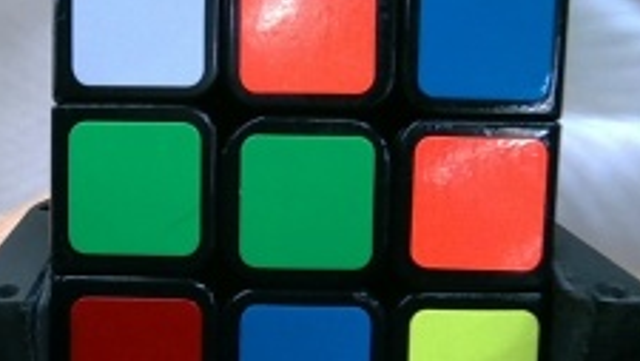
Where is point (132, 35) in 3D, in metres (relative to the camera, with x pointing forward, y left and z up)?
(0.074, 0.023, 0.018)

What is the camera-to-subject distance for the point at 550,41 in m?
0.082

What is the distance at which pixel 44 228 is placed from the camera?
0.087 m

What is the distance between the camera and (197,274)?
7.7cm

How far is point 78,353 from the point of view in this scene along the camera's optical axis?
0.075 m

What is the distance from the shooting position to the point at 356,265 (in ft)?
0.262

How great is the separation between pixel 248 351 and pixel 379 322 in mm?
17

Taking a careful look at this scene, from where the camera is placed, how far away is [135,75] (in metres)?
0.074

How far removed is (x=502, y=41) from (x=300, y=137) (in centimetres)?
2.7

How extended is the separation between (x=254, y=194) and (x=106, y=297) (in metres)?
0.023

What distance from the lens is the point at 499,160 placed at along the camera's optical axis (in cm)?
8.2

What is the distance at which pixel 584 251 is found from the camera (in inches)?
3.65

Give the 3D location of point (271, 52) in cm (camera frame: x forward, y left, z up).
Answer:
(7.7, 0.6, 1.6)

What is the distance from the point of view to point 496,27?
0.080 m

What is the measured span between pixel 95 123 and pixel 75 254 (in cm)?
1.7

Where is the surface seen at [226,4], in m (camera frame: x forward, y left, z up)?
(0.076, 0.012, 0.021)
